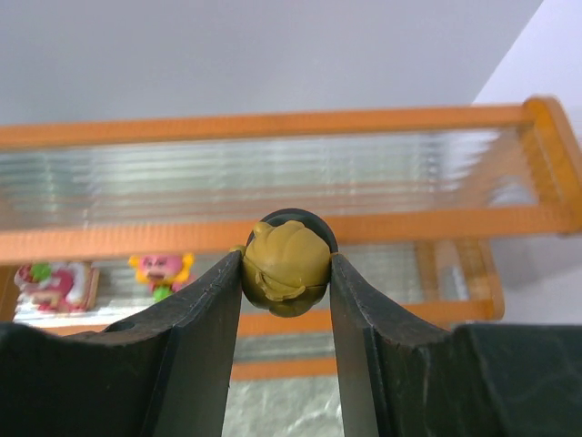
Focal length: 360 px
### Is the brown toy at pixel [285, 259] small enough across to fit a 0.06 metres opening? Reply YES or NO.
YES

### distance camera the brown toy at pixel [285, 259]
5 inches

